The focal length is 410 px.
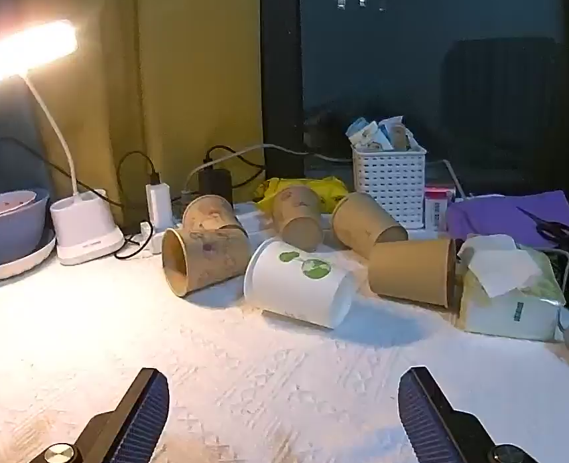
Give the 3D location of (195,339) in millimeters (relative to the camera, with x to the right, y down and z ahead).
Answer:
(-80, 96, 354)

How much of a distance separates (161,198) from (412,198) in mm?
352

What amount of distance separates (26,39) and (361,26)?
0.536m

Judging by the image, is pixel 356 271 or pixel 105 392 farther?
pixel 356 271

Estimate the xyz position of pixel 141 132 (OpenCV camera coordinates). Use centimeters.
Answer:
(-21.4, -15.1, 57.7)

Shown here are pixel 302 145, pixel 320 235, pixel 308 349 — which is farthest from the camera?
pixel 302 145

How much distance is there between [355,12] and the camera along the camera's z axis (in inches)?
25.13

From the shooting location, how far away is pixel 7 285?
448 millimetres

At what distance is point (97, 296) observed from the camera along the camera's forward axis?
43.0cm

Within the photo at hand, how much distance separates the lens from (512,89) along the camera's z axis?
813 mm

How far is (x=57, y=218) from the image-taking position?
530 mm

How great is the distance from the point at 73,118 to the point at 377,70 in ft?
1.678

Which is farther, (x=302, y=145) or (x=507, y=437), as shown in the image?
(x=302, y=145)

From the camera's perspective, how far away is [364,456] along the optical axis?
0.730 feet

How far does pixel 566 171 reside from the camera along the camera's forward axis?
93.1 centimetres

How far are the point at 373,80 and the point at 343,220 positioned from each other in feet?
1.105

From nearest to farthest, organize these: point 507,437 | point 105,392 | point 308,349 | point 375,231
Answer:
point 507,437, point 105,392, point 308,349, point 375,231

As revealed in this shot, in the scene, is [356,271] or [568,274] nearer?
[568,274]

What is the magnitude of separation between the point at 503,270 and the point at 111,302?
0.395 meters

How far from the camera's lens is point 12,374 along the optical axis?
0.951 ft

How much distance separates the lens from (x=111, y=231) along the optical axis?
57.8cm

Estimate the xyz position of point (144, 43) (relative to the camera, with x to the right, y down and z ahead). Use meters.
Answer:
(-0.195, -0.269, 0.513)

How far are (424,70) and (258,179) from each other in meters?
0.393
